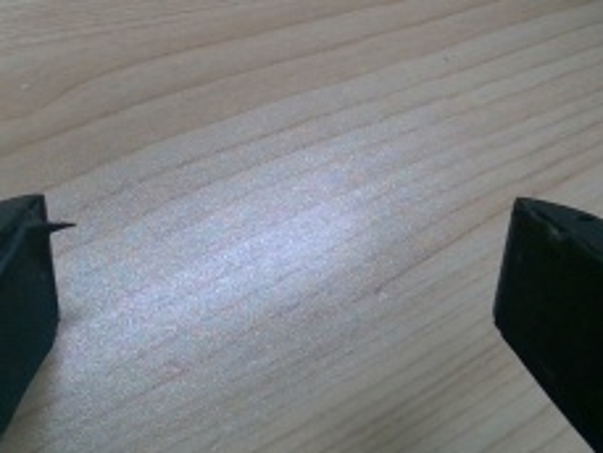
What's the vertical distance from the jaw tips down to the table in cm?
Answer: 2.1 cm
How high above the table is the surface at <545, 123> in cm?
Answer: 0.0 cm
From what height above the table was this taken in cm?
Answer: 11.0 cm
